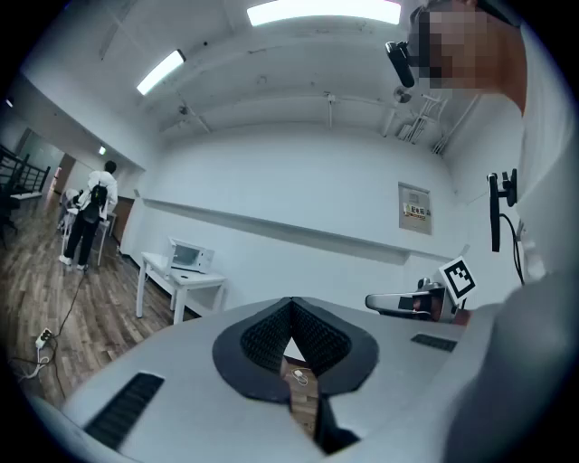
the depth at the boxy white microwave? 3.9 ft
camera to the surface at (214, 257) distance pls 5.1 ft
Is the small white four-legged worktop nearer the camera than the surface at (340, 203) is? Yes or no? yes
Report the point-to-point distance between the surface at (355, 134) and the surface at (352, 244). 4.7 ft
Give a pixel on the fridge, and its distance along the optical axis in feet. no fridge in view
